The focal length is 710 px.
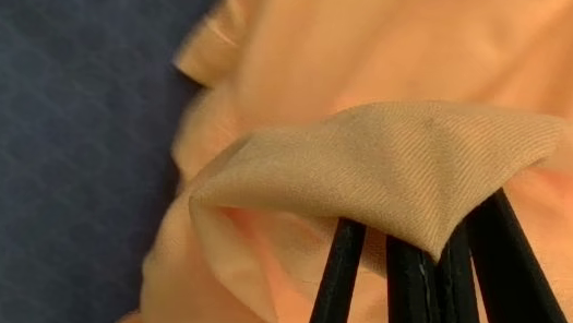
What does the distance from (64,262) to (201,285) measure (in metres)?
0.03

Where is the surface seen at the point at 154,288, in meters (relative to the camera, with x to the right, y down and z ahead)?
(-0.028, 0.027, 0.151)

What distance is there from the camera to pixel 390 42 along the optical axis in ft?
0.57

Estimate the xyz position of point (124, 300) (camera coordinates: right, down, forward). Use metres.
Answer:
(-0.037, 0.032, 0.167)

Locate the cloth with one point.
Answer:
(398, 159)

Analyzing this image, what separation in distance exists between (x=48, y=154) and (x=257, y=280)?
5.3cm

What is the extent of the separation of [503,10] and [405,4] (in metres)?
0.03

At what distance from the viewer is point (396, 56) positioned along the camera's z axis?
6.88 inches

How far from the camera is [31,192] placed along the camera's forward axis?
15.2 centimetres

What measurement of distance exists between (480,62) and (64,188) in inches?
4.10

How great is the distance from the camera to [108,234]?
0.16 meters

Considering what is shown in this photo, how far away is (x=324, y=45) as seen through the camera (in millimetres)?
171

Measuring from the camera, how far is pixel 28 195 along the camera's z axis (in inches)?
5.97

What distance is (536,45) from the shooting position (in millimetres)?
186

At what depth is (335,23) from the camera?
0.17m
